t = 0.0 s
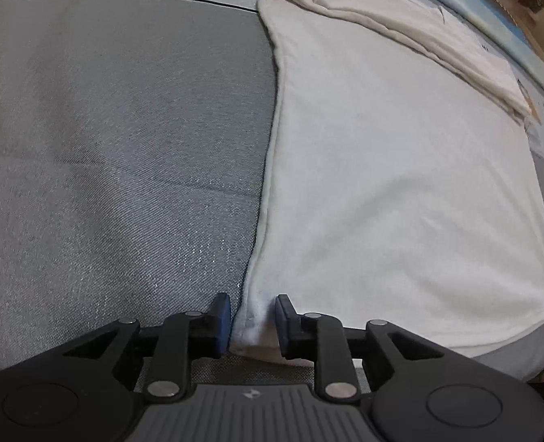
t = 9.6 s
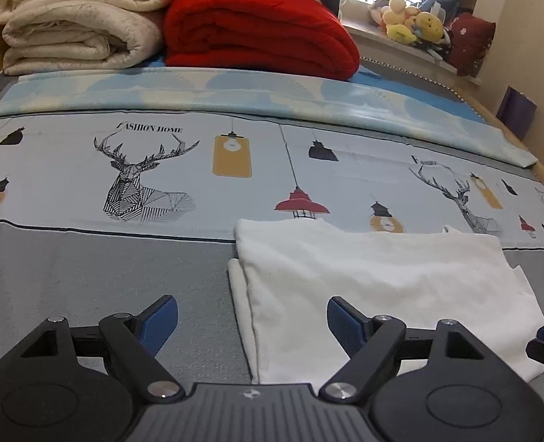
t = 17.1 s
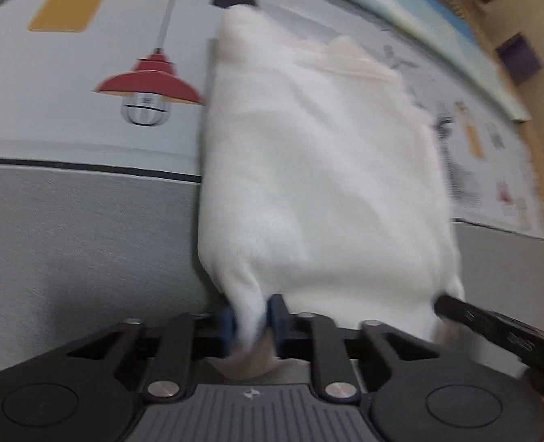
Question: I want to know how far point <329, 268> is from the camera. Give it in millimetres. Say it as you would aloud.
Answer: One hundred sixty-two millimetres.

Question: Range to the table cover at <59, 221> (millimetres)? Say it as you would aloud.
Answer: One hundred forty-two millimetres.

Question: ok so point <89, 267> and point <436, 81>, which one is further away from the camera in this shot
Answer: Point <436, 81>.

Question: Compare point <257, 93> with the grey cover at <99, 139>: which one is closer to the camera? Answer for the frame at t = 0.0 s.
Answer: The grey cover at <99, 139>.

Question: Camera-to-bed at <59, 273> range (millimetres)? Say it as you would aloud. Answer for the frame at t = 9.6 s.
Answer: Two hundred seventy-three millimetres.

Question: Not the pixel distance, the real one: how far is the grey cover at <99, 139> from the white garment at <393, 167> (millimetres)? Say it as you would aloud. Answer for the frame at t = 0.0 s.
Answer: Two hundred twenty-one millimetres.

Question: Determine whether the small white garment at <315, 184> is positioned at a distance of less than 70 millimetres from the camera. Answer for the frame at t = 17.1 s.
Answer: No.

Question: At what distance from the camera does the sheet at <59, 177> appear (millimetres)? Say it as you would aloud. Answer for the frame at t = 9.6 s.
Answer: Three hundred seventy-four millimetres.

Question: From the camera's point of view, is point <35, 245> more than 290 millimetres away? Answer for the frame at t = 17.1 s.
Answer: No.

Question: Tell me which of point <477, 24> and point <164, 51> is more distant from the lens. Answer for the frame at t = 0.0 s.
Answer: Point <477, 24>.

